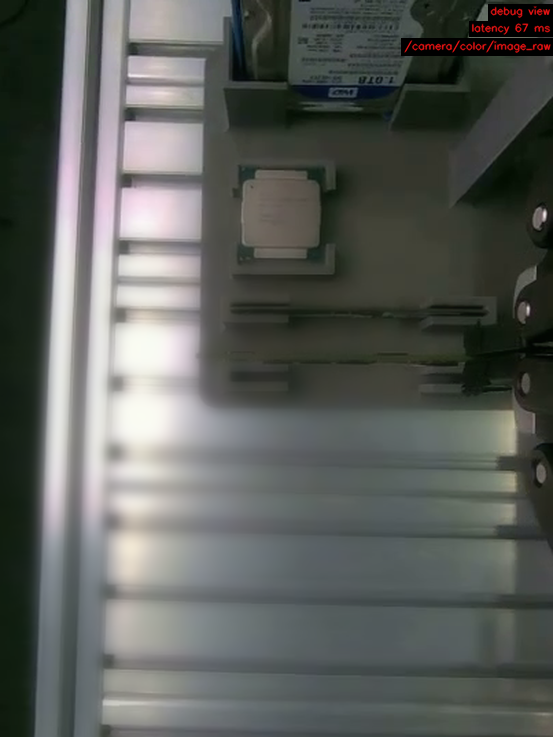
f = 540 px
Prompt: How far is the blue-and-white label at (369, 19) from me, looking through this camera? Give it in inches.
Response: Roughly 9.3 in.

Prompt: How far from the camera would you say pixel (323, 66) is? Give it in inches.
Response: Roughly 10.5 in.

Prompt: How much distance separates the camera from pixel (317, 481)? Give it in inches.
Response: Roughly 12.2 in.

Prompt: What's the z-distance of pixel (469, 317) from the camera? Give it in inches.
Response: Roughly 11.4 in.

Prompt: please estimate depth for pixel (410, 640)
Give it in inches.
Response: Roughly 11.9 in.

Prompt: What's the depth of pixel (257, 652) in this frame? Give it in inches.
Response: Roughly 11.9 in.

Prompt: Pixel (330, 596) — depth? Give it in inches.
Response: Roughly 12.0 in.

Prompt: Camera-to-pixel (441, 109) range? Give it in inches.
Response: Roughly 11.5 in.

